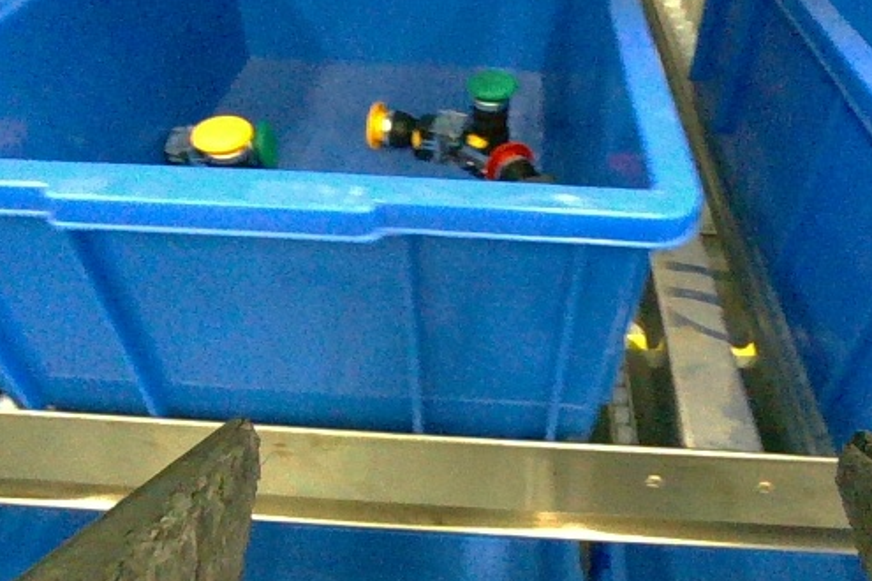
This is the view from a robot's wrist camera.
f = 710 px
Input: How should I move — left/right, up/down — so the gripper aims at the metal rail at (689, 485)? In cm, please. Roughly is fine.
Output: right 9, down 18
Input: I want to know the distance between the gripper fingertips and the red button at (513, 162). In cm, please. Roughly is fine. Number only.
Output: 44
